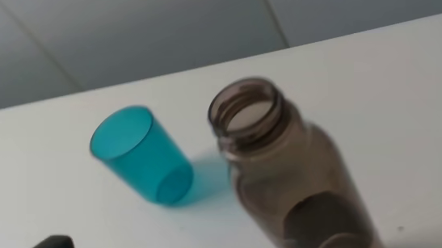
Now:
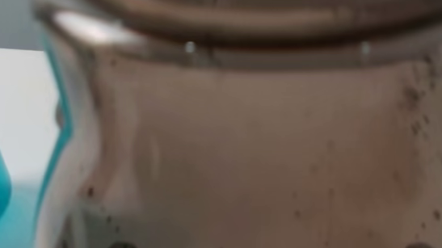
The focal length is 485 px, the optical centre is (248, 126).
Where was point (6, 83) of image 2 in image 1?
[160, 105]
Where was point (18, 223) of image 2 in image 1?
[202, 184]
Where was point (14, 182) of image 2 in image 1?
[191, 163]
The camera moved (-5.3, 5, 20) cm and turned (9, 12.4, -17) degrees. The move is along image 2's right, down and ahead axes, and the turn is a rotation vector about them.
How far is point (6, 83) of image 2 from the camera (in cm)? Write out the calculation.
Match in image 1: (160, 105)
Lens distortion: small
Without the rotation = (160, 105) rotated by (-9, -12.4, 17) degrees = (46, 139)
Disparity in y = 139 − 83 = 56 px
Pixels from centre = 139 − 126 = 13 px
Depth = (focal length × move down − pixels from centre × move ahead) ÷ disparity = (485 × 5 − 13 × 20) ÷ 56 = (2425 − 260) ÷ 56 = 2165 ÷ 56 = 38.7 cm
